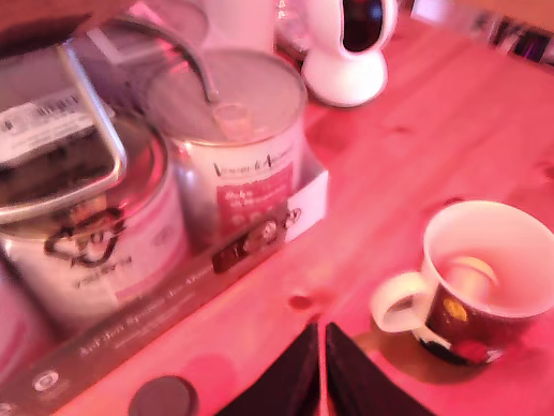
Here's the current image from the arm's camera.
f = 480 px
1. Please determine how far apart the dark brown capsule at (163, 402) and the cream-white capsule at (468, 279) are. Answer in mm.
198 mm
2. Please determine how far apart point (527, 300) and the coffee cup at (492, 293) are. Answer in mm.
27 mm
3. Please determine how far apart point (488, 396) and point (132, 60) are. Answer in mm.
311 mm
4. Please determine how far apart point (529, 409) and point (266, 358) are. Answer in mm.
167 mm
